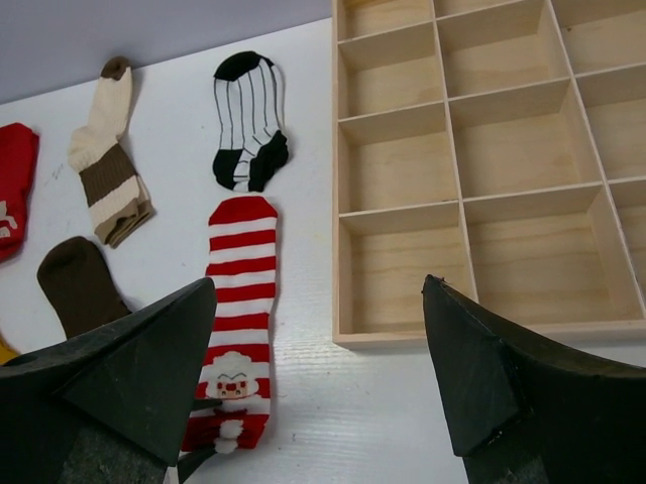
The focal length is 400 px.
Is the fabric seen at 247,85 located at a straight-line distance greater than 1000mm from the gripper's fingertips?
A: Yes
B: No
B

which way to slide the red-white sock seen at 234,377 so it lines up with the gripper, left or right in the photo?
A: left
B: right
B

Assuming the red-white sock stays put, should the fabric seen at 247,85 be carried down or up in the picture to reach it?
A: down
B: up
A

